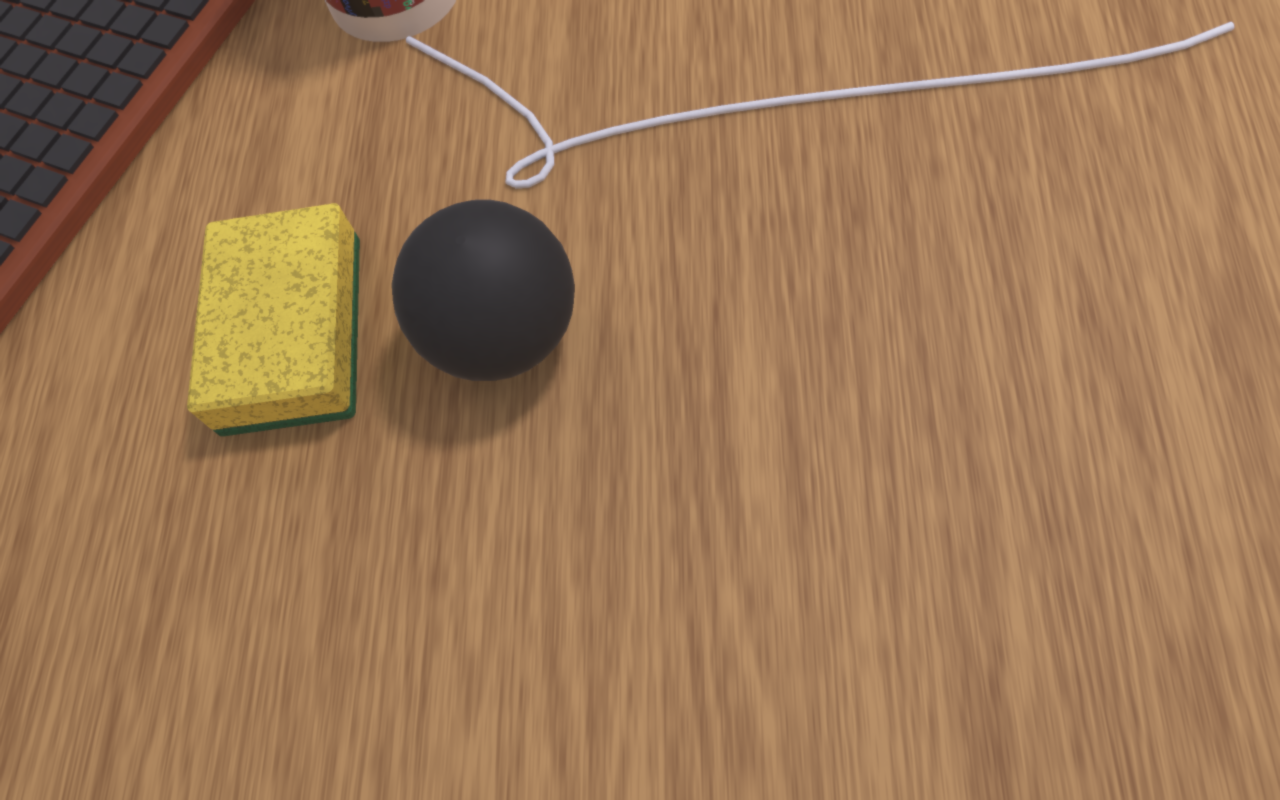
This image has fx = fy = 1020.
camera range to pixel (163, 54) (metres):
0.476
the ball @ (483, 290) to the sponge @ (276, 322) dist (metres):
0.098
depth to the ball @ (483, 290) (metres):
0.346
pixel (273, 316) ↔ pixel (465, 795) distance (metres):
0.191
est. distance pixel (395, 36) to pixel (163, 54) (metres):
0.107
